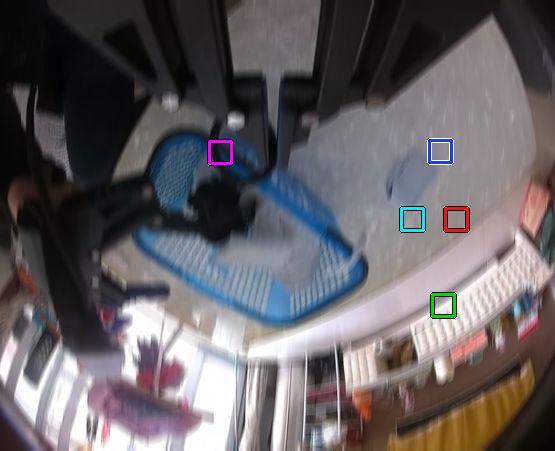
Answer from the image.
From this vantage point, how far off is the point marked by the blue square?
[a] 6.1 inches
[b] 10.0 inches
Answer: [b]
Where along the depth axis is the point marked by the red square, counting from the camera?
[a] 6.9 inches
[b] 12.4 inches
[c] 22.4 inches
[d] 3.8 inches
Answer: [b]
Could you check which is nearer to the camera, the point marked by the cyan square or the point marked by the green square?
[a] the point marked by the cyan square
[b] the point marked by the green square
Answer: [a]
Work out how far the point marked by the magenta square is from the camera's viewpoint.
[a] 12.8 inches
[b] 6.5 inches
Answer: [b]
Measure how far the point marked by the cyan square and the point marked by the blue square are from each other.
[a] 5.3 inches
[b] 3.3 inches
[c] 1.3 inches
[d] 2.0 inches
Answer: [a]
